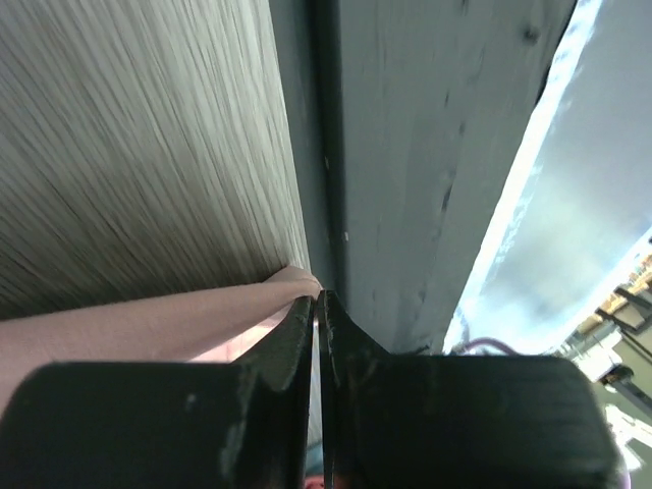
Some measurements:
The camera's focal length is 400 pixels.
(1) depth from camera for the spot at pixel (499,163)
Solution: about 0.212 m
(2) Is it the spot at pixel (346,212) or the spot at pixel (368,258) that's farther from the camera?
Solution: the spot at pixel (368,258)
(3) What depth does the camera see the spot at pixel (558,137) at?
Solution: about 0.228 m
